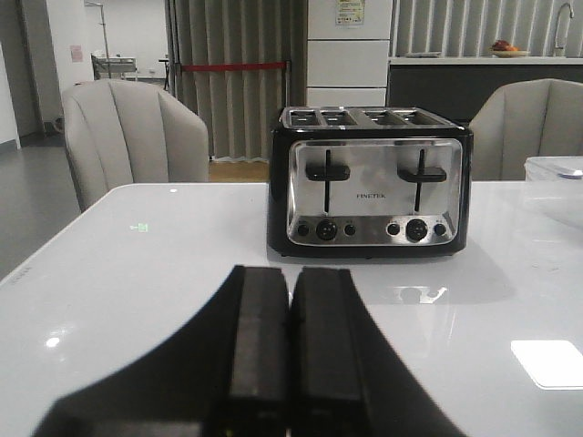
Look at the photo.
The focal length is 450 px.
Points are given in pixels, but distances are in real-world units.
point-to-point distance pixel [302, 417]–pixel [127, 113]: 61 inches
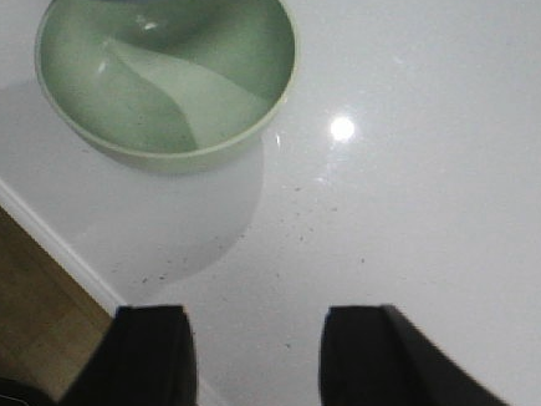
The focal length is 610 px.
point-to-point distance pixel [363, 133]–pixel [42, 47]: 7 inches
